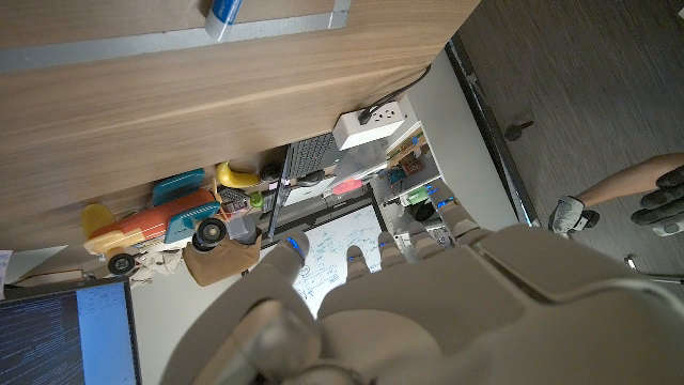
Operator: Which of the two, the point at x=398, y=138 or the point at x=143, y=263, is further from the camera?
Robot: The point at x=398, y=138 is further away.
Operator: closer one? the point at x=544, y=108 / the point at x=243, y=249
Robot: I'd say the point at x=544, y=108.
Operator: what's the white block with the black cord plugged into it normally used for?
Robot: Supplying power to plugged-in devices
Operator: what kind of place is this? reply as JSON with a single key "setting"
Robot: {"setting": "office or lab workspace"}
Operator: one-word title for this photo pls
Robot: Workspace
Operator: Need depth of the point at x=151, y=226 from the camera.
Robot: Roughly 0.51 m from the viewpoint.
Operator: What's nearer the camera in this picture, the point at x=406, y=127 or the point at x=151, y=242?
Robot: Looks like the point at x=151, y=242.
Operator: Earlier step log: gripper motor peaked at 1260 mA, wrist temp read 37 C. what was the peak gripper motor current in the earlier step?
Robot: The gripper motor current peaked at 1260 mA.
